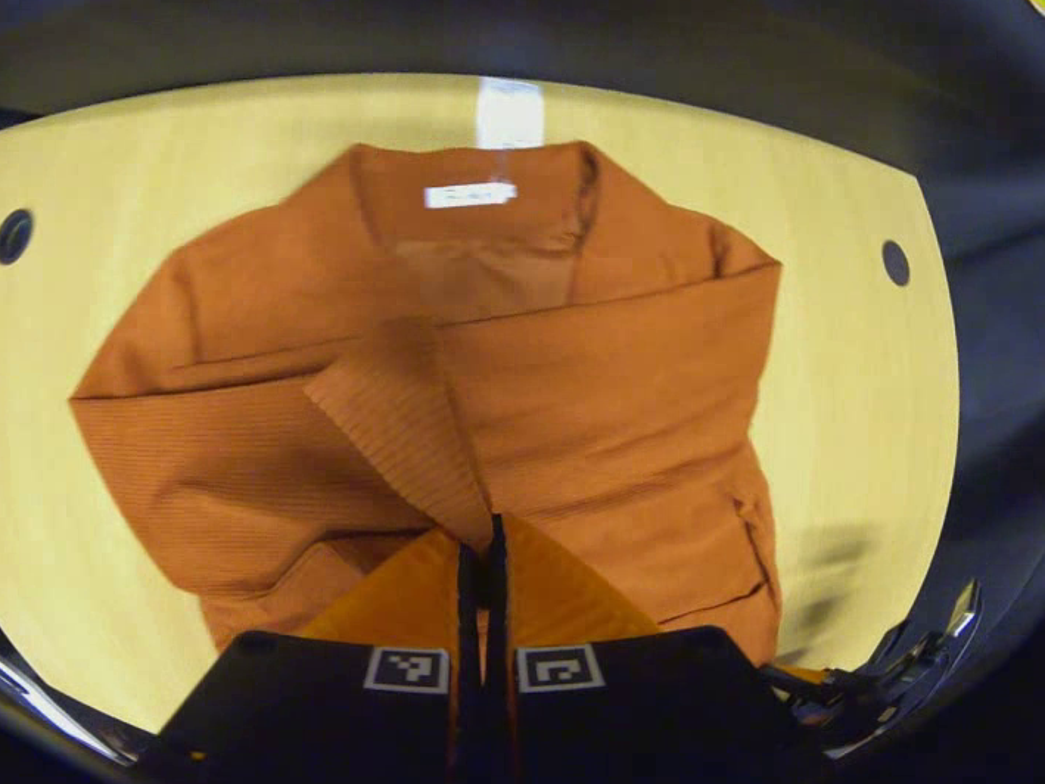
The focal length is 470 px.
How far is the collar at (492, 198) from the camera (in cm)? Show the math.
True size: about 16.1 cm
Opposite edges: (348, 198), (596, 198)
Size in the image = 596 - 348 = 248 px
Distance from the camera = focal length * true size / size in the image = 470 * 16.1 / 248 = 30.5 cm
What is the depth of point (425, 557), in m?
0.111
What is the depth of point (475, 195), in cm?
29.1
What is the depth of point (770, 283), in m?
0.307
